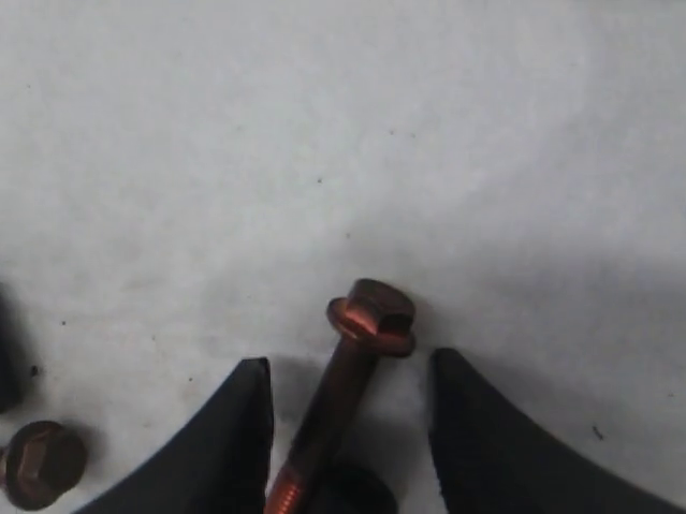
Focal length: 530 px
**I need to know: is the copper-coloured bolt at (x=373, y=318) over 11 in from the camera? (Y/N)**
N.

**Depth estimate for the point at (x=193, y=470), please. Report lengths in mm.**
Close to 76 mm.

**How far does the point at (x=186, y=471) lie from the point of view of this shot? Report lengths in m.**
It's 0.076 m away.

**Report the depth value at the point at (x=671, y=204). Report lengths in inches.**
Its depth is about 4.3 in.

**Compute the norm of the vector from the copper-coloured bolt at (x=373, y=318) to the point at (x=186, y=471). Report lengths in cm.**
It's about 4.8 cm.

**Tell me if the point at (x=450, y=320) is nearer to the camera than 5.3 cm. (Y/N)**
N.

